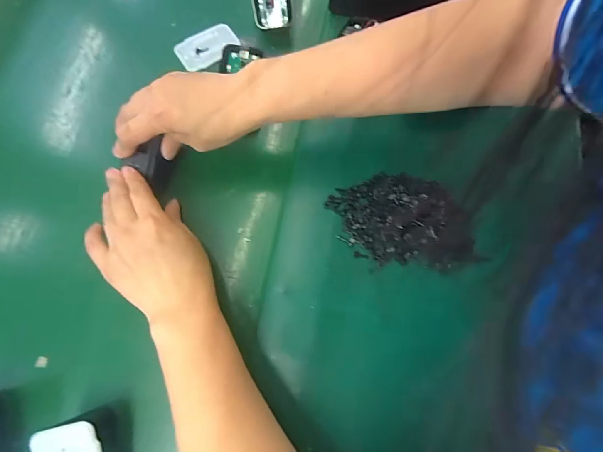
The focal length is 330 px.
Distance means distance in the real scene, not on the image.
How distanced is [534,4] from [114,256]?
34.0 centimetres

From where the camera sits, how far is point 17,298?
32.69 inches

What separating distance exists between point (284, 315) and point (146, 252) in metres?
0.124

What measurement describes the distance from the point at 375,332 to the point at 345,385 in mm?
53

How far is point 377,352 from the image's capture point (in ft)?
0.986

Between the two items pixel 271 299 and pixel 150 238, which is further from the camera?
pixel 271 299

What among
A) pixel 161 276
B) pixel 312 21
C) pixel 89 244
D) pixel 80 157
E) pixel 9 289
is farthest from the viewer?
pixel 80 157

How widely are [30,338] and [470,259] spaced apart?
0.960m

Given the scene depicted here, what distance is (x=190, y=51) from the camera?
38.3 cm

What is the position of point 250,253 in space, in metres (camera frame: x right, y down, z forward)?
(-0.048, 0.026, 0.316)

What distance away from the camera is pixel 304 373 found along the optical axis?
0.283m

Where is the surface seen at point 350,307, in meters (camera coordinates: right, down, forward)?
(0.046, 0.077, 0.305)

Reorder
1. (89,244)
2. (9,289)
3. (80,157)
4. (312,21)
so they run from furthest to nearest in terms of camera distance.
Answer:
(80,157) > (9,289) > (312,21) > (89,244)

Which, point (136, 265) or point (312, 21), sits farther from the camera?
point (312, 21)

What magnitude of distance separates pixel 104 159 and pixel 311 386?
1.318m

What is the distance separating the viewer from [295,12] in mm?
374

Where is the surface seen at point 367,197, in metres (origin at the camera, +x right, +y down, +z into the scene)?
(0.065, -0.028, 0.321)

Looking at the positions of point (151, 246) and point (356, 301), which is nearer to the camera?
point (151, 246)

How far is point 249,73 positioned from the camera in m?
0.269

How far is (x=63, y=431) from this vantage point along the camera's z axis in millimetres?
240

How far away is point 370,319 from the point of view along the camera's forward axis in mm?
306

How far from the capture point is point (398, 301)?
0.309 meters

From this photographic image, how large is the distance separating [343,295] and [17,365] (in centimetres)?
84.1
